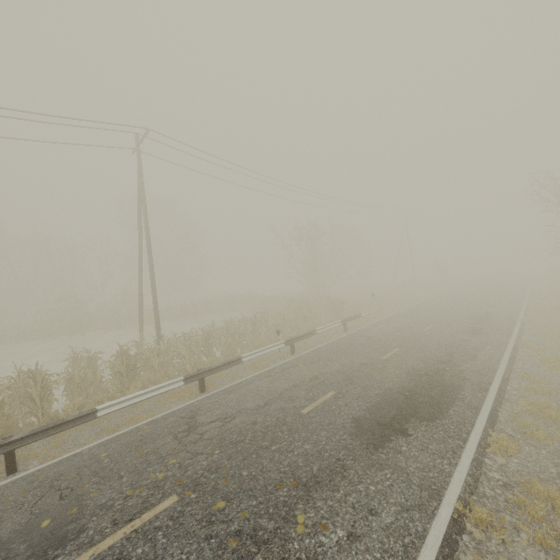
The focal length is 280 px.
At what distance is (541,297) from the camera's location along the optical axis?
23500mm

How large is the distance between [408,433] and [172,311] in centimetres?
2792

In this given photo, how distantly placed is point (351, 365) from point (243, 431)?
5355 mm

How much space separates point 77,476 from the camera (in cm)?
591

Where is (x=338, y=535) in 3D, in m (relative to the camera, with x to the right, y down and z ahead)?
(0.86, 3.76, 4.13)

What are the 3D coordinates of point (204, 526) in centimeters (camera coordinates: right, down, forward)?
(-119, 388, 441)

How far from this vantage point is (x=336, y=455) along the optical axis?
5805 mm

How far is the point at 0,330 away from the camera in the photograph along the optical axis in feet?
80.0

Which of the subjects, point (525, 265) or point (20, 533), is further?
point (525, 265)

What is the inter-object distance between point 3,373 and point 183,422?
16393 millimetres

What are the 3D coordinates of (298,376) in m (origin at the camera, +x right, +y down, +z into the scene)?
(0.69, 3.53, 10.22)

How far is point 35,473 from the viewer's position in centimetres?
621

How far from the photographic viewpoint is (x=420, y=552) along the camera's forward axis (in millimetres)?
3840

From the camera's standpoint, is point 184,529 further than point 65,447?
No

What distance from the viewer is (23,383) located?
30.3 feet

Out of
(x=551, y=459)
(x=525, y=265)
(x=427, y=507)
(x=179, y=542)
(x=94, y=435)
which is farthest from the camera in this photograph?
(x=525, y=265)

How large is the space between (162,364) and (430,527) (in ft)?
40.1

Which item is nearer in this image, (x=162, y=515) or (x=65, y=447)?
(x=162, y=515)

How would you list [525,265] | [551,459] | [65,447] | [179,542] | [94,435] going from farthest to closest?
[525,265], [94,435], [65,447], [551,459], [179,542]

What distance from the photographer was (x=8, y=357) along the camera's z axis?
20.4 meters
